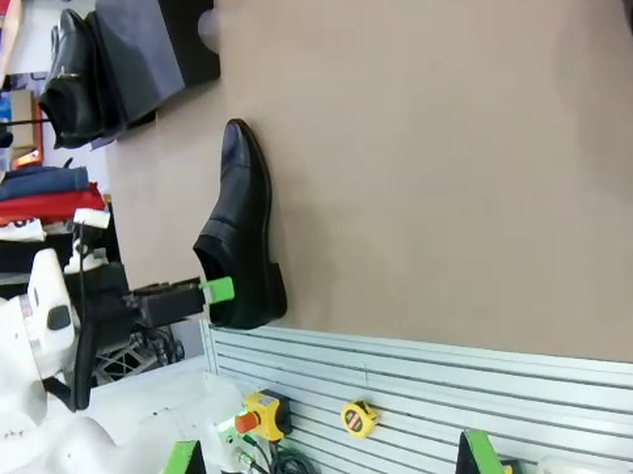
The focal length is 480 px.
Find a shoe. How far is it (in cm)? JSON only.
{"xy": [232, 245], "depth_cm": 56.1}
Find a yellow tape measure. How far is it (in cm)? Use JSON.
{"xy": [359, 418], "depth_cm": 75.7}
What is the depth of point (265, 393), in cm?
95.8
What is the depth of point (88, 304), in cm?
41.8
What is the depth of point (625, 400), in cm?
45.3
